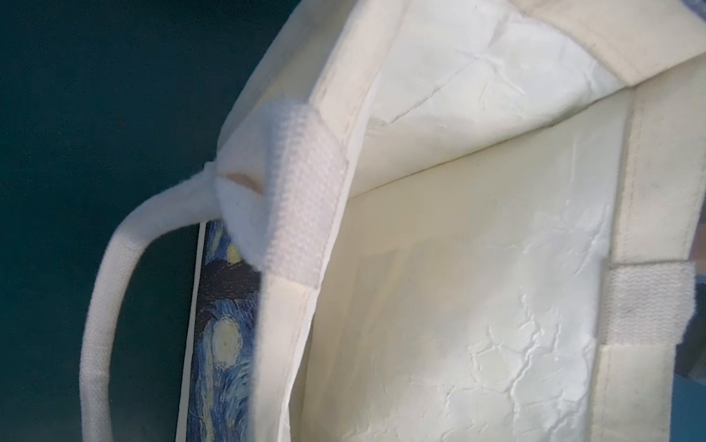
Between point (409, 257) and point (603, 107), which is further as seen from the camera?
point (409, 257)

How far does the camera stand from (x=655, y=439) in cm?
20.0

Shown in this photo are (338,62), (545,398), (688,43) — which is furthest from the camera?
(545,398)

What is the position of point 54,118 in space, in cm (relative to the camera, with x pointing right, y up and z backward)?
(-23.8, 7.7, -25.8)

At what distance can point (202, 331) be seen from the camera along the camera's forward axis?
0.237 metres

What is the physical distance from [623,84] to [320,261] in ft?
0.594

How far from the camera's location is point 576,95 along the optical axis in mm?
199

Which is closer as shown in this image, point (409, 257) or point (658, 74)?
point (658, 74)

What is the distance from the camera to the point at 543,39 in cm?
17.1

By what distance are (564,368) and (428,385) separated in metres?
0.083

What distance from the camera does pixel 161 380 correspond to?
0.291 meters

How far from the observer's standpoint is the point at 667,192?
0.190 metres

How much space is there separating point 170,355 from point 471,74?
0.992 ft

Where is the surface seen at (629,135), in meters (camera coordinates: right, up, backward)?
(0.124, 0.035, -0.193)

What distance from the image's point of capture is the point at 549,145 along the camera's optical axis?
0.219 metres

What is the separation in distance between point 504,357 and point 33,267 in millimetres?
345

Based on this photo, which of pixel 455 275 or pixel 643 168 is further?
pixel 455 275

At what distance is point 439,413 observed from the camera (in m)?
0.255

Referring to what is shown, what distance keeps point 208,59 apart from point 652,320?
0.364m

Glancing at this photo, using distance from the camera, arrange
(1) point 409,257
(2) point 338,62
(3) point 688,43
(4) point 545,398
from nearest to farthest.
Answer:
(2) point 338,62, (3) point 688,43, (4) point 545,398, (1) point 409,257

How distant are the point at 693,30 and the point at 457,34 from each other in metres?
0.083

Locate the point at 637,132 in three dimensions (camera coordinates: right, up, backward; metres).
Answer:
(0.125, 0.036, -0.191)

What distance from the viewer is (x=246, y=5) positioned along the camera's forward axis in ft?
1.179
